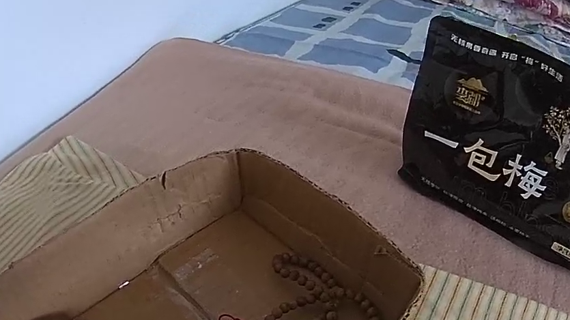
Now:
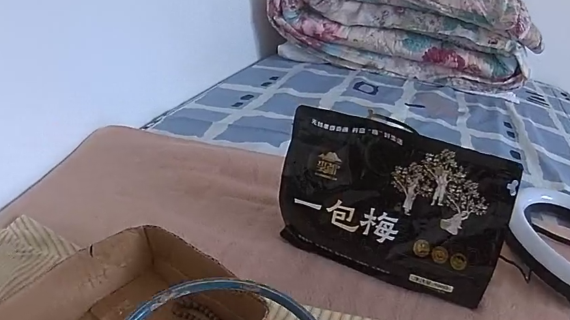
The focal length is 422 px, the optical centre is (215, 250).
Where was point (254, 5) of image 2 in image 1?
out of view
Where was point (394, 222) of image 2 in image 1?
[543, 175]
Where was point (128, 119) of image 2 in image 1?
[195, 32]
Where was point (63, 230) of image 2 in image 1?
[119, 155]
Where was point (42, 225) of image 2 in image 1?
[93, 149]
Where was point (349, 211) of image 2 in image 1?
[490, 155]
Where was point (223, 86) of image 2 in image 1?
[300, 7]
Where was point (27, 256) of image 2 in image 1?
[73, 186]
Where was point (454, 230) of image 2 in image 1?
out of view
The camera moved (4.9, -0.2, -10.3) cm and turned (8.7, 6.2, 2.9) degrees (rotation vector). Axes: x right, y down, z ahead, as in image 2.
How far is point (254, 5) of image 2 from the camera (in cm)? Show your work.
Same point in image 1: out of view, so can't triangulate
Estimated depth ≈ 104.0 cm
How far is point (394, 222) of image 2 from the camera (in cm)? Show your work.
Same point in image 1: (543, 175)
Lens distortion: too large to triangulate
Estimated depth ≈ 38.7 cm
